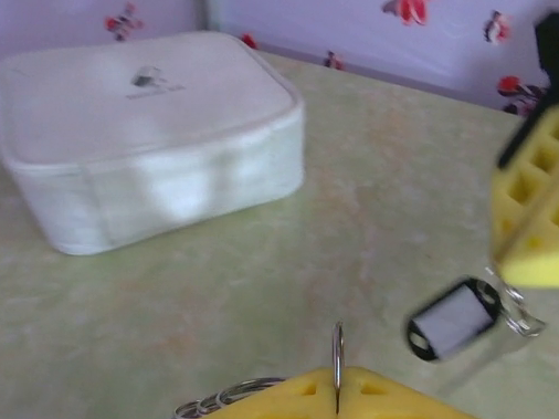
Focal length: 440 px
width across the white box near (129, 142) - 9.5 inches
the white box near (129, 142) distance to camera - 13.7 inches
